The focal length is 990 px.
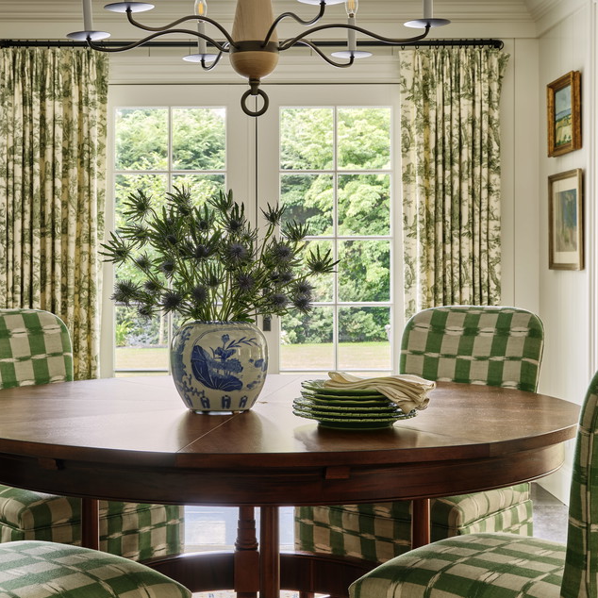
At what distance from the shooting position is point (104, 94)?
5514 mm

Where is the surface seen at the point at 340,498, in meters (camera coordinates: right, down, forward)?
(0.08, 0.36, 1.78)

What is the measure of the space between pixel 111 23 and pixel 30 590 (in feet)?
14.3

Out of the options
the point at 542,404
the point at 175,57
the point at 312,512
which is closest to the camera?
the point at 542,404

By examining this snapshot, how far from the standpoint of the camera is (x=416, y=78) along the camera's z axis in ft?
18.2

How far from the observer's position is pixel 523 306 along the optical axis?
5646 millimetres

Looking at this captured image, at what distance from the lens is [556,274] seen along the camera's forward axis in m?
5.31

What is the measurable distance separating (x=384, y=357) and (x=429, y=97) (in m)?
1.46

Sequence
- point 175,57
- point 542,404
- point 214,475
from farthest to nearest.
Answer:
point 175,57 → point 542,404 → point 214,475

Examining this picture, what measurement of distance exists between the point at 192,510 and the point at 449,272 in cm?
190

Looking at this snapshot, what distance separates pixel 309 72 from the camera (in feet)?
18.5

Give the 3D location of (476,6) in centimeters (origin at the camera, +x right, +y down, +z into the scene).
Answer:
(96, -159, 555)

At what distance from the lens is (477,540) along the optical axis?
6.99 feet

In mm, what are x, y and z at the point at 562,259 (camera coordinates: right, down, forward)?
(1341, -196, 5150)

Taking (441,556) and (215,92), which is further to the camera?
(215,92)

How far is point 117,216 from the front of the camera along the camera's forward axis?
5.68m

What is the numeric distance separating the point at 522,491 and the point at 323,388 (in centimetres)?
118

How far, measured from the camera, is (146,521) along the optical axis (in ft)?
9.54

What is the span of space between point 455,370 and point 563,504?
2.13m

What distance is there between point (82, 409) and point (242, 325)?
1.45ft

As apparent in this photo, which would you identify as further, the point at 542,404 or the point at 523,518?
the point at 523,518

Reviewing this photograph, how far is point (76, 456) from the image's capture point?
1769 millimetres

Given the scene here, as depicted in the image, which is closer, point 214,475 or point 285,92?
point 214,475
